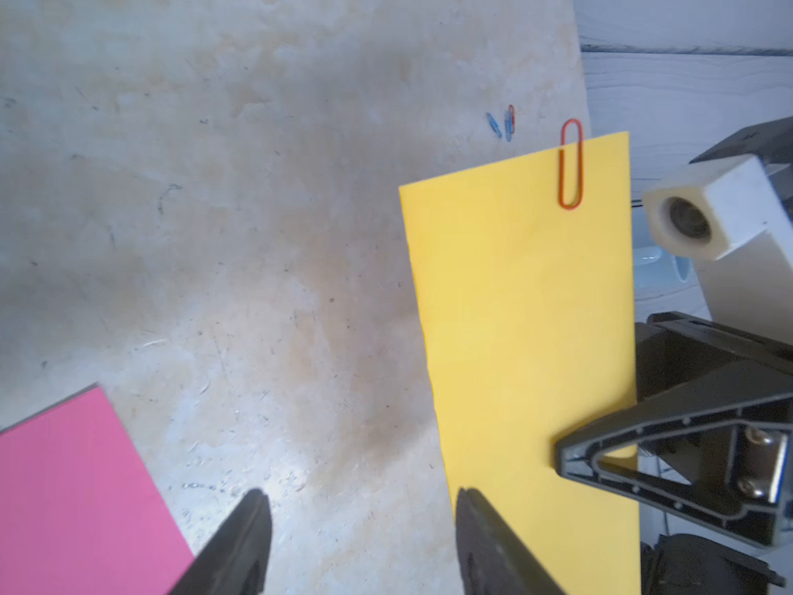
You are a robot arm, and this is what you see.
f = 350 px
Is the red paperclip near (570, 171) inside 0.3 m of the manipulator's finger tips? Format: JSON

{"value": true}

